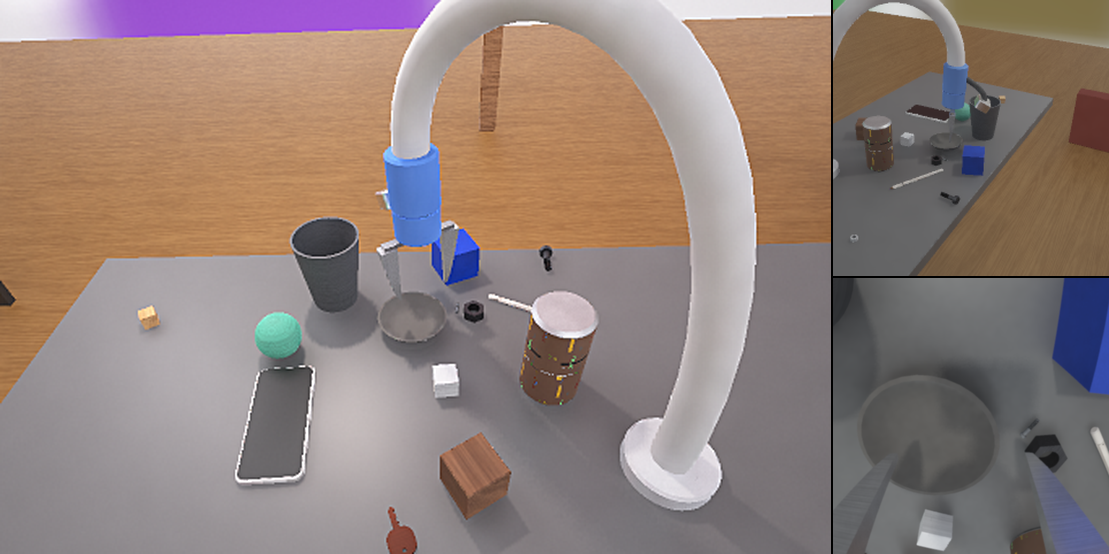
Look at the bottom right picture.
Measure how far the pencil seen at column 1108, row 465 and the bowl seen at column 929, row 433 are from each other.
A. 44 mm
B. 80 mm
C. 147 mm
C
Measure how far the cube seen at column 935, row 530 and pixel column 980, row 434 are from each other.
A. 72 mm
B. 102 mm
B
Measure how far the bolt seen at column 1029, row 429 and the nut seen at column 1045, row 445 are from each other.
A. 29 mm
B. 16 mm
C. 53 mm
B
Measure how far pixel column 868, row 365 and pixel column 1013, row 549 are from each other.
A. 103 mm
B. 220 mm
B
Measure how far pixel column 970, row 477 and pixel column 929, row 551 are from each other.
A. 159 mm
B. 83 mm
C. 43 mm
A
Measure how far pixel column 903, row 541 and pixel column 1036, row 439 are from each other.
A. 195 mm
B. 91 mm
A
